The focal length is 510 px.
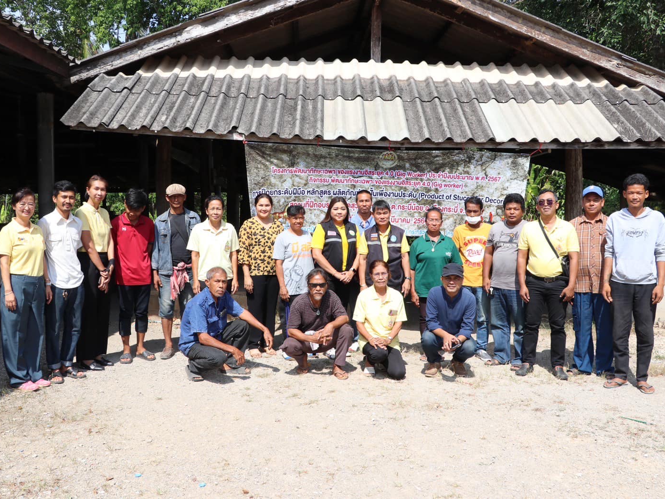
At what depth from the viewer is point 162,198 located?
686cm

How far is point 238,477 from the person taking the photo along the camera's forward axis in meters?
2.94

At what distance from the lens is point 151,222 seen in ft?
16.9

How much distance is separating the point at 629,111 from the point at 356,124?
3.46 m

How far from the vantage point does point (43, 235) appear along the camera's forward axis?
14.2 feet

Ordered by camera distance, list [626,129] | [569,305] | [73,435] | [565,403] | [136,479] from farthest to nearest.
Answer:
[569,305], [626,129], [565,403], [73,435], [136,479]

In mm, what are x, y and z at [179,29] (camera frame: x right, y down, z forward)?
(-1935, -2780, 6454)

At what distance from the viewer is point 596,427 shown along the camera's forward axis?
3.71m

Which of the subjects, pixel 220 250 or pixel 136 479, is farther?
pixel 220 250

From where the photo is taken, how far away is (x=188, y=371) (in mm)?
4669

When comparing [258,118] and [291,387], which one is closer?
[291,387]

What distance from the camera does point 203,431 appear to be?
3527 mm

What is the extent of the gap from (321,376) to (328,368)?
0.26m

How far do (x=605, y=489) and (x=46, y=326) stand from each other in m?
4.34

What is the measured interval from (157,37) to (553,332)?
574 cm

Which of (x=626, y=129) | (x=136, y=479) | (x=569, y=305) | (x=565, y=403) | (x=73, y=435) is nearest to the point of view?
(x=136, y=479)

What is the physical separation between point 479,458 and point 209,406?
2.02m

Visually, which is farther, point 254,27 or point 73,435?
point 254,27

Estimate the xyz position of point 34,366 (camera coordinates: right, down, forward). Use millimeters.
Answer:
(-2532, 988, 4300)

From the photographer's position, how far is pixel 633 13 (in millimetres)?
12140

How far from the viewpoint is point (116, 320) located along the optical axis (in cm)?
706

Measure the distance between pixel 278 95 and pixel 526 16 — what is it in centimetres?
332

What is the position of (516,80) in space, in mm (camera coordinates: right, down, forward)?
(2540, -2338, 7148)
